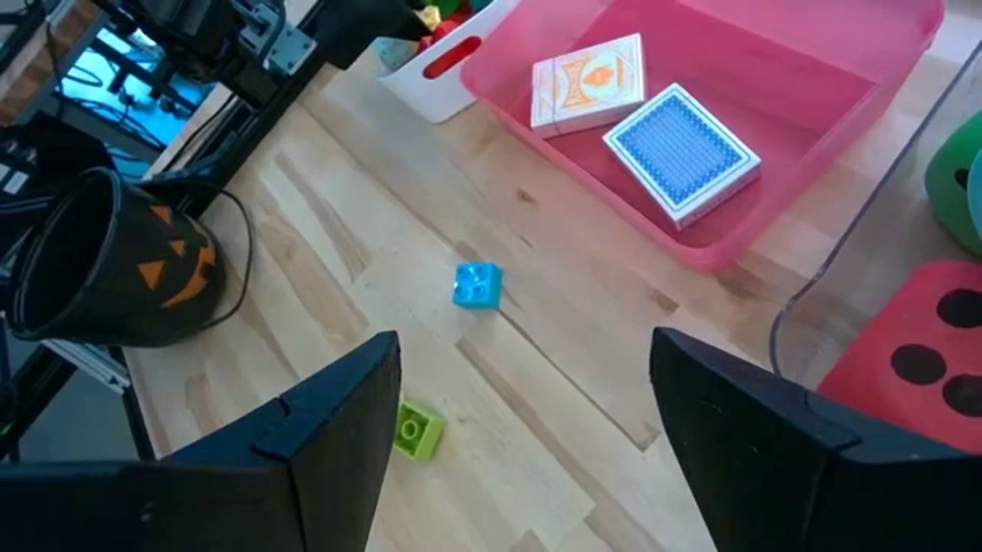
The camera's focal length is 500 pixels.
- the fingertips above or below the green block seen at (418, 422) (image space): above
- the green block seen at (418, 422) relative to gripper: left by 6.4 cm; down by 18.0 cm; forward by 21.3 cm
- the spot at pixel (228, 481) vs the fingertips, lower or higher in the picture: lower
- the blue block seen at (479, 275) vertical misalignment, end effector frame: down by 8.3 cm
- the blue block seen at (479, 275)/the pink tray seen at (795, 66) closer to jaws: the blue block
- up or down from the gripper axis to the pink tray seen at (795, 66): up
